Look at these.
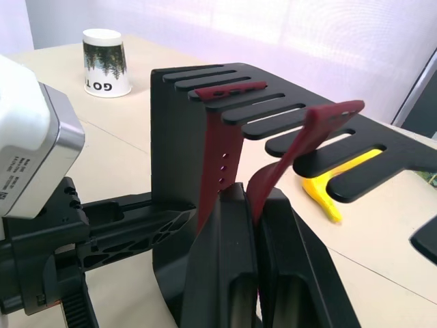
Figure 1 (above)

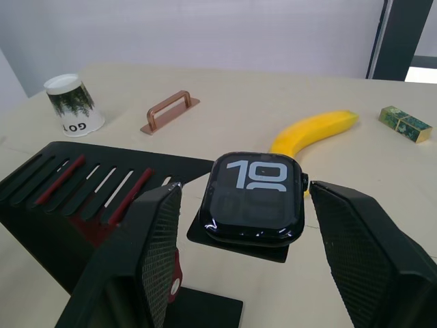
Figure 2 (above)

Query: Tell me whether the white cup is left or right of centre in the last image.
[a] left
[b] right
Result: [a]
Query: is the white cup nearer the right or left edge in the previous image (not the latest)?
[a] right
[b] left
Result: [b]
